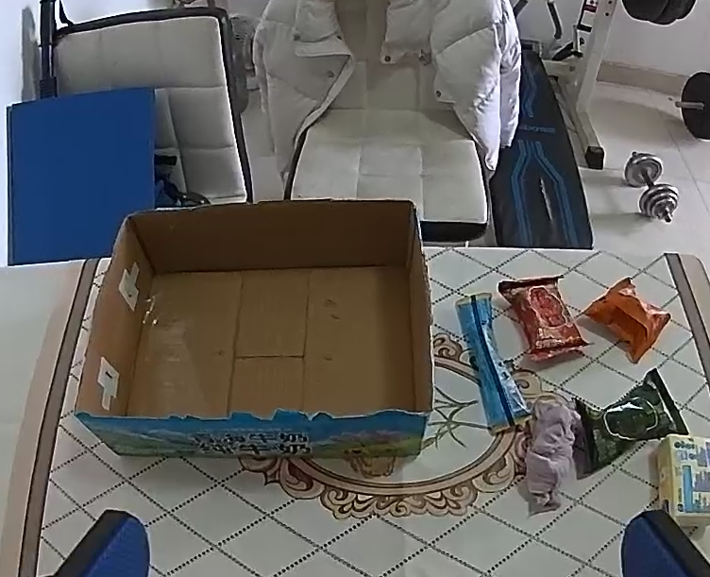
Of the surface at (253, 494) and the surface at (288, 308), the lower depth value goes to the surface at (253, 494).
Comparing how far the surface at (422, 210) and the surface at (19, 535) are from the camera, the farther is the surface at (422, 210).
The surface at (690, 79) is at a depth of 1.947 meters.
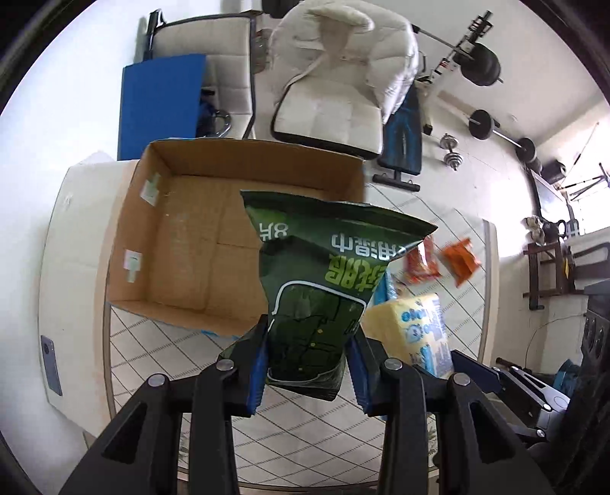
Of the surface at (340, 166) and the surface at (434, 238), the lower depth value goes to the surface at (340, 166).
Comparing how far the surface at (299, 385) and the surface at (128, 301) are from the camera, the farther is the surface at (128, 301).
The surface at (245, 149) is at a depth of 0.298 meters.
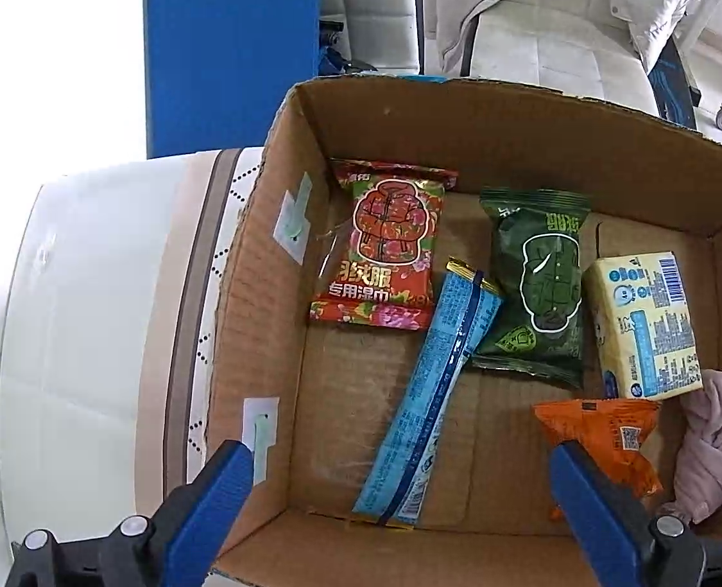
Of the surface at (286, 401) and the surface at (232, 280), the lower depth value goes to the surface at (232, 280).
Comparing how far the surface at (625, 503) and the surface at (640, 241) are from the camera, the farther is the surface at (640, 241).
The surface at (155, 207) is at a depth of 0.320 meters.
